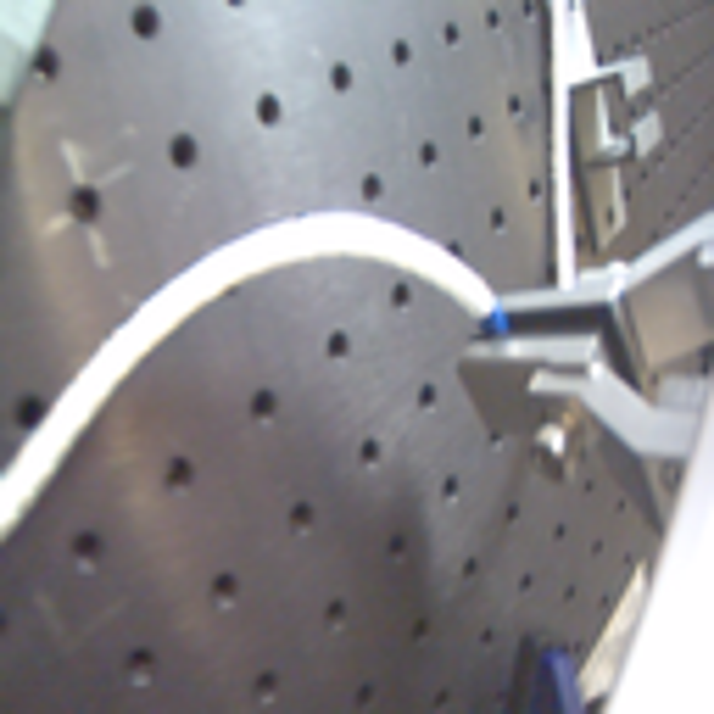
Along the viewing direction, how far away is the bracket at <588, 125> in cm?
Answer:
22.7 cm
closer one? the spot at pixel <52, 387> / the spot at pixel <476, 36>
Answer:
the spot at pixel <52, 387>
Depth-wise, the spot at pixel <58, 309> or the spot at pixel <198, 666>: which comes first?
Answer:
the spot at pixel <58, 309>
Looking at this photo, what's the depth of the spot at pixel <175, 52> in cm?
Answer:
12.3 cm
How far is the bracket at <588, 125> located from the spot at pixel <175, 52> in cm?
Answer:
17.3 cm
